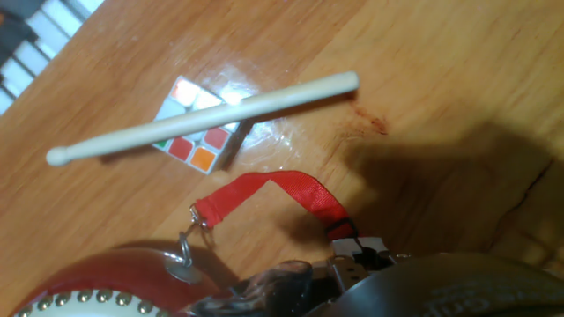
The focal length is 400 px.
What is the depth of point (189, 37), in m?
0.344
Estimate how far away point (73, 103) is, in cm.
34.7
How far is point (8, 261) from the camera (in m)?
0.356
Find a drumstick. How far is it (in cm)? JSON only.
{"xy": [200, 120], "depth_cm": 28.4}
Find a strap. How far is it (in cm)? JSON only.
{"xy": [298, 184], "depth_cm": 33.6}
